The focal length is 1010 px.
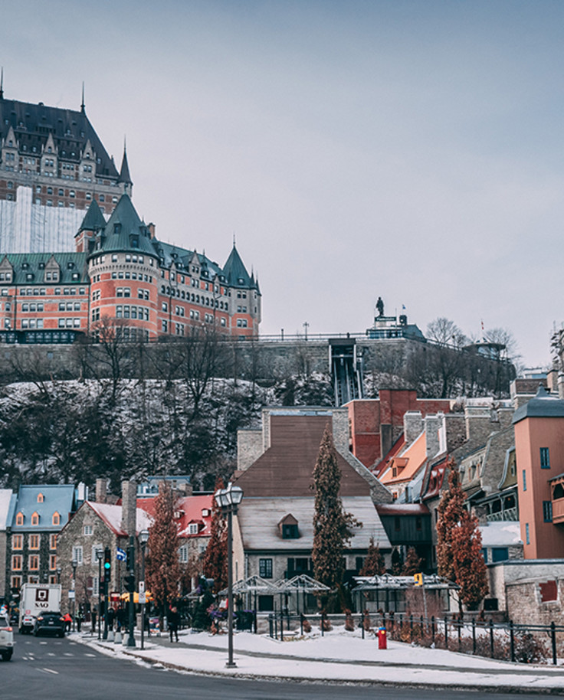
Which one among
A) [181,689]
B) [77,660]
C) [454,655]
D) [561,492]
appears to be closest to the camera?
[181,689]

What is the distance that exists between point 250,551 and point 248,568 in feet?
3.57

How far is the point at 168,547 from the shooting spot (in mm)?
57469

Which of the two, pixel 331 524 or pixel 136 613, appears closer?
pixel 331 524

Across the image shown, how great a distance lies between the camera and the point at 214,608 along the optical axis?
5088 cm

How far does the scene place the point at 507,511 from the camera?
2165 inches

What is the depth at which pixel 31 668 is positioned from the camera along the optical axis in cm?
2953

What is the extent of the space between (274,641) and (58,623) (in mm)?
21065

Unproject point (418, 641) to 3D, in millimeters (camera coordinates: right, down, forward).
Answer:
(4416, 9414, 32688)

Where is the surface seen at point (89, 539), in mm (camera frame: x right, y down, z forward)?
(-14776, 14541, 77625)

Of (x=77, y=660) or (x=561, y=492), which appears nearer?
(x=77, y=660)

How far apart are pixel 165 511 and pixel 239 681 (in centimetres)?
3468

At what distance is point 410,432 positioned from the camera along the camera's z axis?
78375 millimetres

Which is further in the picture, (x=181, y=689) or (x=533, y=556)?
(x=533, y=556)

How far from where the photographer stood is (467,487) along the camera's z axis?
59.4m

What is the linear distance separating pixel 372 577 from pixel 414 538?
64.2ft

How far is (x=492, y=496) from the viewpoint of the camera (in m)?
55.7

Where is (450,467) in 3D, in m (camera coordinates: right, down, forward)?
(7.63, 5.31, 45.72)

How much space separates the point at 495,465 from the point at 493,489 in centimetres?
137

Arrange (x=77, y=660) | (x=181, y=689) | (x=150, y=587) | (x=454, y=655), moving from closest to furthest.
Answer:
(x=181, y=689), (x=454, y=655), (x=77, y=660), (x=150, y=587)

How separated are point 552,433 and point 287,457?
22368mm

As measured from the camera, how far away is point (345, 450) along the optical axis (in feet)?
236

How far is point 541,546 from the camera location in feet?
155
